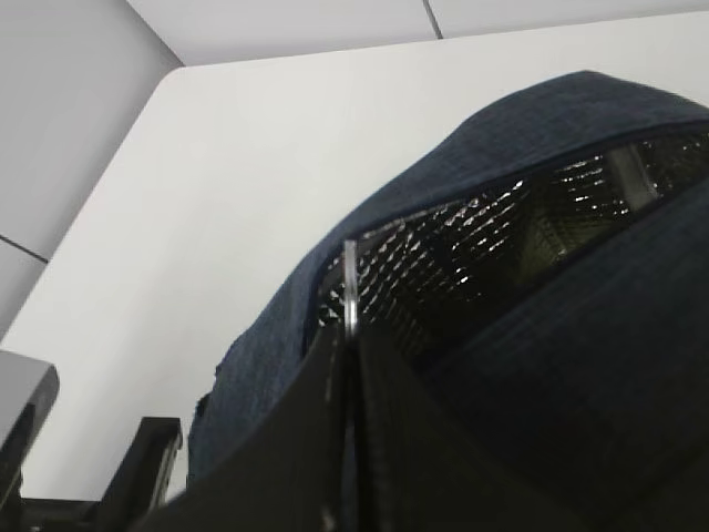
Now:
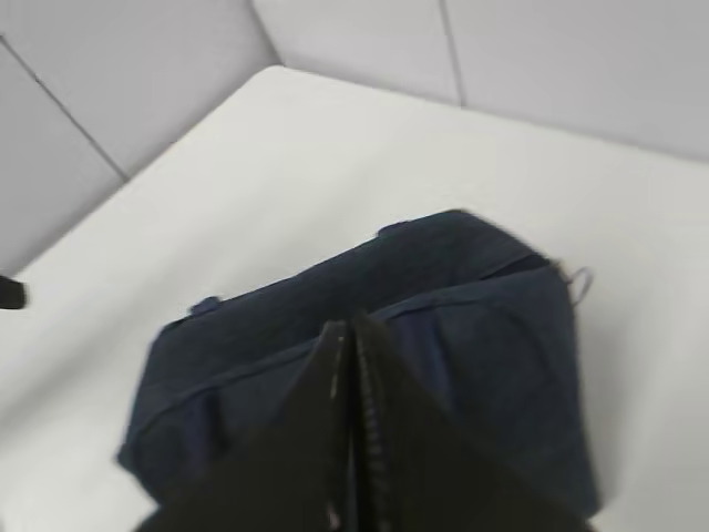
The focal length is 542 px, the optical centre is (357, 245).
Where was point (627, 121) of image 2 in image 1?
out of view
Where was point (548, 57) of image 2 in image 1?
out of view
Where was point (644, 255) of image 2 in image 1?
out of view
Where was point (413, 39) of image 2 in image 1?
out of view
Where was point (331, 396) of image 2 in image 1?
on the gripper
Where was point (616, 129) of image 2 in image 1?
out of view
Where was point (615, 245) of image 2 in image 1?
out of view
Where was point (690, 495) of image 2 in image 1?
out of view
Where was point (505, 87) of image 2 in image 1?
out of view
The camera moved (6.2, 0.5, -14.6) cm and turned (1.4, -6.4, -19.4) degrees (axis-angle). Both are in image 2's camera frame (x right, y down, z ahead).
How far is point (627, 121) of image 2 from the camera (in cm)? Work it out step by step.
Match in image 1: out of view, so can't triangulate
Depth ≈ 48.7 cm
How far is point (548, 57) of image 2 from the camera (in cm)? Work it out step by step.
Match in image 1: out of view, so can't triangulate
Depth ≈ 49.4 cm
